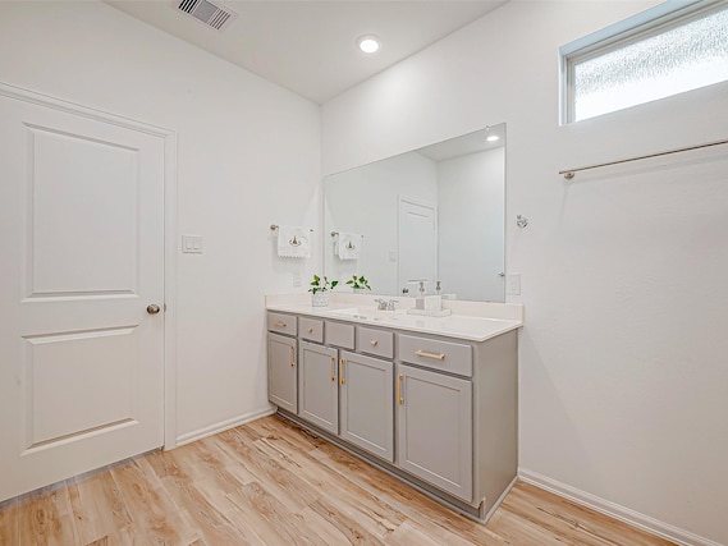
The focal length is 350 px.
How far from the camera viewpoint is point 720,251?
1299mm

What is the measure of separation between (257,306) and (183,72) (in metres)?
1.65

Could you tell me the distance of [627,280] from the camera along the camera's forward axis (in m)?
1.52

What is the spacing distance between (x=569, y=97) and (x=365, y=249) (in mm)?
1672

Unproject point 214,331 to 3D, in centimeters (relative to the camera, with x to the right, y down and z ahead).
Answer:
(-103, 41, 248)

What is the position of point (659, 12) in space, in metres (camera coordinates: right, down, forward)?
(1.29, -1.14, 1.46)

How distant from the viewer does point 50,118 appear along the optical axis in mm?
1874

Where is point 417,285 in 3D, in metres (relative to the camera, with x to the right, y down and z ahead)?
(0.37, 0.09, 2.38)

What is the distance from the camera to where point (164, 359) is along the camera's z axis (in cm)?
226

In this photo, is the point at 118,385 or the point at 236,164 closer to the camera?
the point at 118,385

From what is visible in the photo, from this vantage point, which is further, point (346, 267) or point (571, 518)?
point (346, 267)

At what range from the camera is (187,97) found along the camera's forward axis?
2.37m

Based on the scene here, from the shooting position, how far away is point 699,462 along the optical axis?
4.42 ft

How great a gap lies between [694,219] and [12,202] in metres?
3.06

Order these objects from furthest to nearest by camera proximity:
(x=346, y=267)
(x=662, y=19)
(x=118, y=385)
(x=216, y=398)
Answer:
(x=346, y=267) → (x=216, y=398) → (x=118, y=385) → (x=662, y=19)

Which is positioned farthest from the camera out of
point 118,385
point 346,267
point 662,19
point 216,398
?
point 346,267

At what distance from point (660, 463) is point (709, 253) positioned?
2.97ft

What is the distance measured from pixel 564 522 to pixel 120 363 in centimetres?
245

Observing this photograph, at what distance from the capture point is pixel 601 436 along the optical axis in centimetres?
159

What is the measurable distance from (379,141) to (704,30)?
5.90 ft

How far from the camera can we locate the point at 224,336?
99.6 inches

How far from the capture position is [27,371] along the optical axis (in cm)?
181

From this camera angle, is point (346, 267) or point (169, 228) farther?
point (346, 267)
